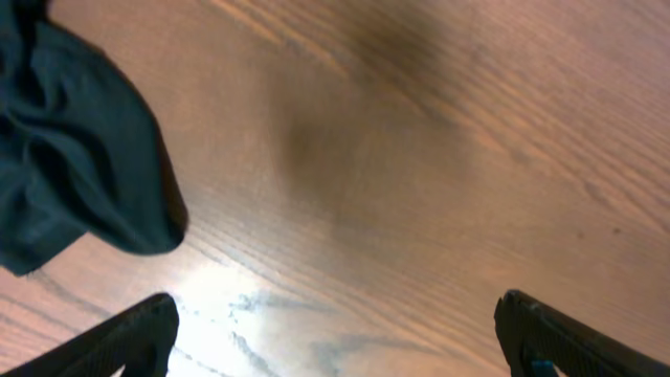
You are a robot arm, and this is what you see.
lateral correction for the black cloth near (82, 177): left
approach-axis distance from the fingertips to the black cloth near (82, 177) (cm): 15
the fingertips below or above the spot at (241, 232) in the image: below
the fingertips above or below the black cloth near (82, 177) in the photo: below
